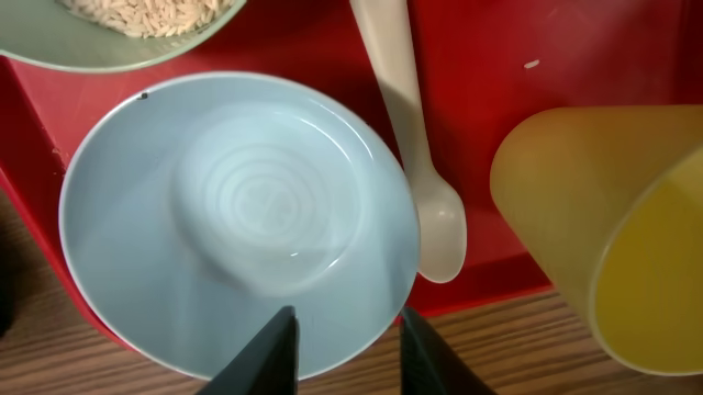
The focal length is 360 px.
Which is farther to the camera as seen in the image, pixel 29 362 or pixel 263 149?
pixel 29 362

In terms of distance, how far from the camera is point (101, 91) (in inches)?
5.62

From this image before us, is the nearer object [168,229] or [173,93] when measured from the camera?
[173,93]

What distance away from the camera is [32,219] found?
14.6 cm

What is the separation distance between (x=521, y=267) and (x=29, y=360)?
272mm

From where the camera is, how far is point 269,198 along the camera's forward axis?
6.42 inches

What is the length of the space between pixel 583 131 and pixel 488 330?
13.6cm

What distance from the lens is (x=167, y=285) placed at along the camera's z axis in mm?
151

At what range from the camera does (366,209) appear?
0.512 feet

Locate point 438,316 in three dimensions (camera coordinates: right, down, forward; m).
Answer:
(0.048, 0.066, 0.198)

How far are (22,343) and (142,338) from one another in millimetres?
115

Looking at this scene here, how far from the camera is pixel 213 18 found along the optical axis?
131 mm

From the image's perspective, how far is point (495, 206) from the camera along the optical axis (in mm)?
173

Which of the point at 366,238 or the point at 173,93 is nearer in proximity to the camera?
the point at 173,93

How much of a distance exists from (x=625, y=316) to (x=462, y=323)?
100mm

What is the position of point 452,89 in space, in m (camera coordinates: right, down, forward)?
(0.042, -0.046, 0.150)

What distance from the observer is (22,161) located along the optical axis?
14.3 centimetres

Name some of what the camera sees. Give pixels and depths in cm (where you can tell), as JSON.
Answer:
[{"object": "yellow cup", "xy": [615, 241]}, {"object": "pale blue bowl", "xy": [243, 219], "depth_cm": 16.6}, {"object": "white spoon", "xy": [415, 143], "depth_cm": 14.9}]
